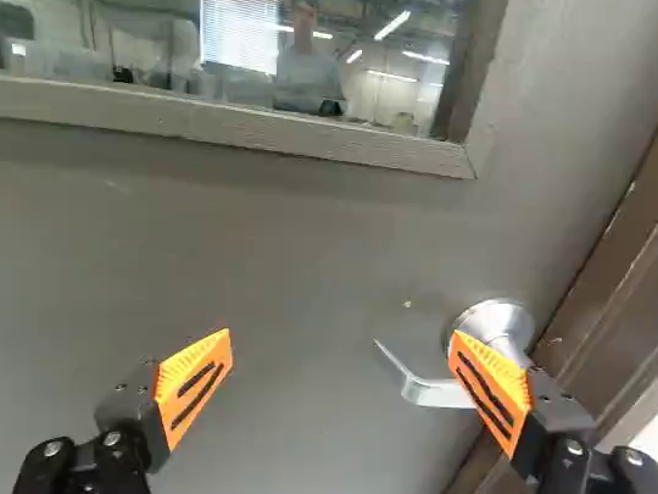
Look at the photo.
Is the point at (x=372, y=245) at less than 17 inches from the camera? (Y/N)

Y

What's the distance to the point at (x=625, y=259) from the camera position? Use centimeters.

21.7 centimeters

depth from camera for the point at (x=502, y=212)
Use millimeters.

221 millimeters

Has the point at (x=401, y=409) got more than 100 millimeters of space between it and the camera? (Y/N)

Y

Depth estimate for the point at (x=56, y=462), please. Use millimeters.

91 millimeters

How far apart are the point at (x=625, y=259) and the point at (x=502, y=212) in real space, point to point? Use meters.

0.104 meters

